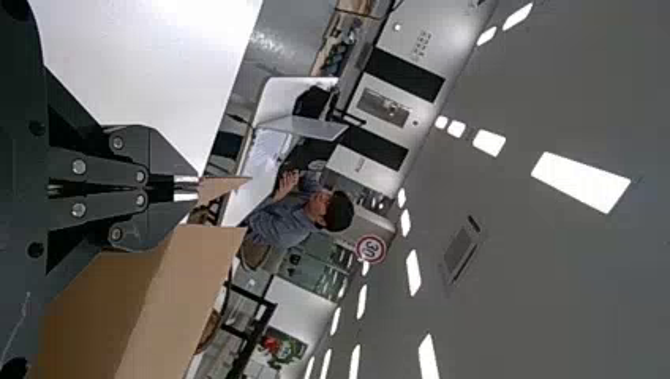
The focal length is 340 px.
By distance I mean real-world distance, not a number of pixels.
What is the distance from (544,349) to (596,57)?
2.700 m

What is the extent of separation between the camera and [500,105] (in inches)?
199.09

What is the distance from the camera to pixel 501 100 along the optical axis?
16.717 ft

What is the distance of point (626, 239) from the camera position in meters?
2.049

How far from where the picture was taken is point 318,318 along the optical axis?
10.851 meters

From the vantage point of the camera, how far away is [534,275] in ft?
8.875

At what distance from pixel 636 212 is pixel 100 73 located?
2712 mm

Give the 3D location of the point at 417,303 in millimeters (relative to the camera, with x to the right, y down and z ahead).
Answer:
(1158, 1642, 4810)

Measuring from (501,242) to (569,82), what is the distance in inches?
70.11

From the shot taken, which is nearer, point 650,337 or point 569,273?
point 650,337

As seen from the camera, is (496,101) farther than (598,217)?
Yes

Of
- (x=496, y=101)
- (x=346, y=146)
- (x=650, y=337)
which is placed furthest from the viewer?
(x=346, y=146)

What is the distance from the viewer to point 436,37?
327.84 inches

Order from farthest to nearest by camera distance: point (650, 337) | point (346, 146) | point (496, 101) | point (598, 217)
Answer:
point (346, 146), point (496, 101), point (598, 217), point (650, 337)

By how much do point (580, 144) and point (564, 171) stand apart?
25.1cm

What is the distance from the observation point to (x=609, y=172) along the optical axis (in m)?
2.406

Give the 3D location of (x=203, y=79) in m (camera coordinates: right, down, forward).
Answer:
(-0.173, -0.141, 0.444)

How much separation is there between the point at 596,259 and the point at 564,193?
0.750 m

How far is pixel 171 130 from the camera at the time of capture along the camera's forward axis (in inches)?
16.82

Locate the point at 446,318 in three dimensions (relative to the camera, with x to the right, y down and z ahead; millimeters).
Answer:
(1241, 1466, 3820)

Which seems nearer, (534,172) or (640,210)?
(640,210)

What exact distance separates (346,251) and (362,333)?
3952 millimetres

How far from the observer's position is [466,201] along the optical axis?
4.691 m
